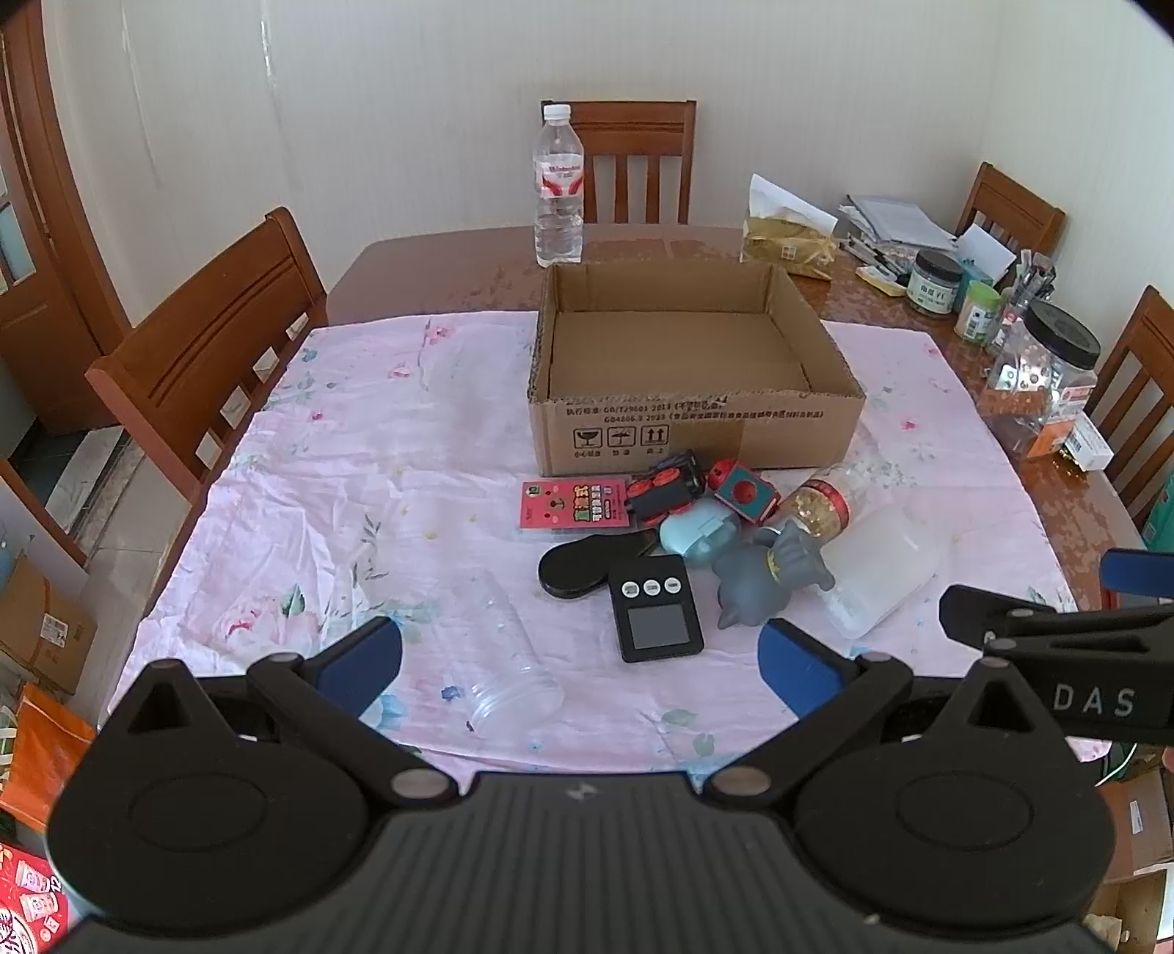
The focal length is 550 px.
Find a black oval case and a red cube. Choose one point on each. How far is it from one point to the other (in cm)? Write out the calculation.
Black oval case: at (580, 566), depth: about 35.7 cm
Red cube: at (745, 494), depth: about 35.6 cm
Offset in the image plane: about 12.0 cm
Depth offset = 35.7 - 35.6 = 0.1 cm
Distance = sqrt(offset in the image plane^2 + depth offset^2) = sqrt(12.0^2 + 0.1^2) = 12.0 cm
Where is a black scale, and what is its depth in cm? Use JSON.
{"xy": [657, 607], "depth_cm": 33.4}
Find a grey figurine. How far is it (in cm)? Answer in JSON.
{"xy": [764, 584], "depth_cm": 31.3}
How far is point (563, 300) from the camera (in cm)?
56.1
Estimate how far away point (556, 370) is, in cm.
49.2
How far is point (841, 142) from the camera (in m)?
1.159
